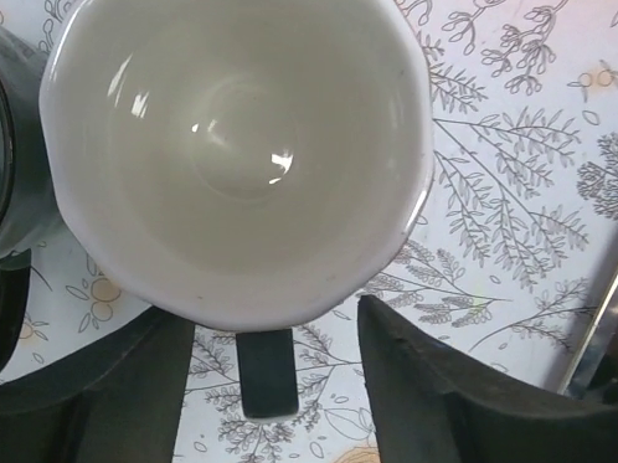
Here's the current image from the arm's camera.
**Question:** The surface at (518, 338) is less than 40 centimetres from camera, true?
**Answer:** yes

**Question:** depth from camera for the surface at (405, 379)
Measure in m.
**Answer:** 0.095 metres

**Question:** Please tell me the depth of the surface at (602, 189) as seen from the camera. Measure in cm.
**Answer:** 23.2 centimetres

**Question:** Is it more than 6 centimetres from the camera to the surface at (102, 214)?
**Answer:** yes

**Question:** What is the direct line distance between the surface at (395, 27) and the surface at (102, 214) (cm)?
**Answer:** 7.2 centimetres

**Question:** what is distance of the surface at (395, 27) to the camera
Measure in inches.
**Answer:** 4.0 inches

